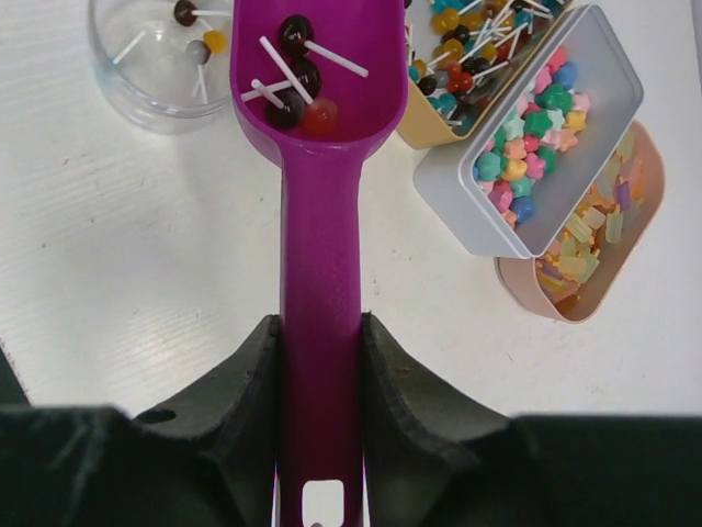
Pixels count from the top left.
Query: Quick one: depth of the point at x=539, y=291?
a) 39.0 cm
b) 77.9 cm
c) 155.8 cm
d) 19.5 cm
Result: a
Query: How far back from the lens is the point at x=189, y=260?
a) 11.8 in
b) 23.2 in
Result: a
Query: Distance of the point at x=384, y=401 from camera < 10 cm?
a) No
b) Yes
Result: b
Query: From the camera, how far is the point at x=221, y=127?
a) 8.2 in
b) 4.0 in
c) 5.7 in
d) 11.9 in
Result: d
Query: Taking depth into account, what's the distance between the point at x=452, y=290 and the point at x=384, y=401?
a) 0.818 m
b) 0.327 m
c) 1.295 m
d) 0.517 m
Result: b
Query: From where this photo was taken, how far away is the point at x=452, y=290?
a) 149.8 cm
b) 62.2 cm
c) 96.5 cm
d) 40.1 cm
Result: d
